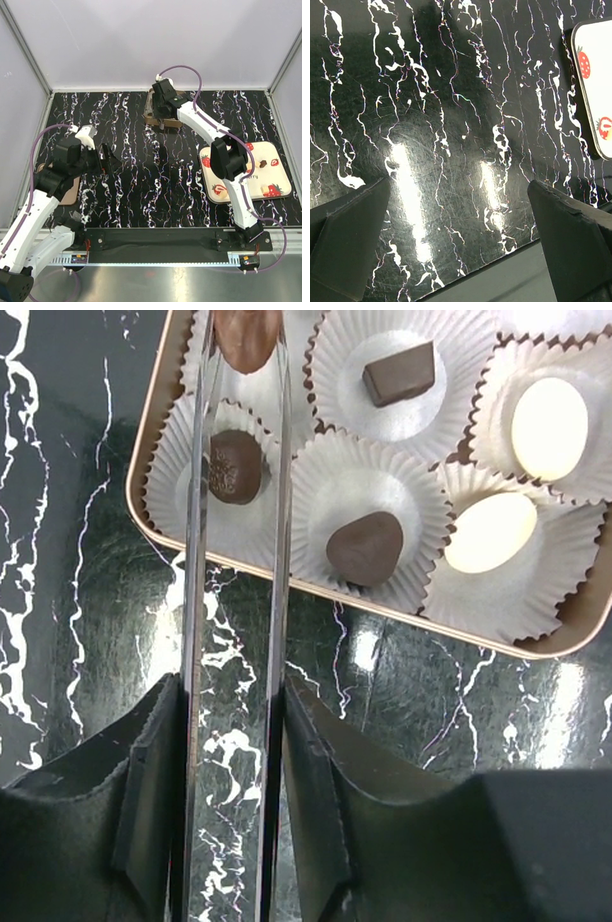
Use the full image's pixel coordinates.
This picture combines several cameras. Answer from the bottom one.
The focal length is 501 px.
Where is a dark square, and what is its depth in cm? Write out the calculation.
Pixel: (399, 375)
Edge pixels: (394, 353), (410, 398)
Size in the image = sqrt((410 - 394)^2 + (398 - 353)^2) = 48 px
True size ≈ 1.9 cm
Depth = focal length * true size / size in the image = 501 * 1.9 / 48 = 19.8 cm
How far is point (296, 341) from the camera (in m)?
0.215
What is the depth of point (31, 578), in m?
0.273
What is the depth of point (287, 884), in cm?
26.8
